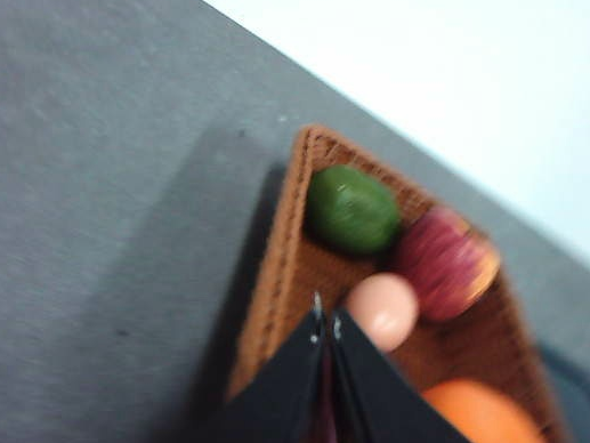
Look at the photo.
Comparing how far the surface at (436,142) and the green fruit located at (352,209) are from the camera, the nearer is the green fruit located at (352,209).
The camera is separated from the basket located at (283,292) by 9.2 in.
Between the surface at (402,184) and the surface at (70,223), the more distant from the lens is the surface at (402,184).
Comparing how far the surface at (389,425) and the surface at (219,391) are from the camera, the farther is the surface at (219,391).
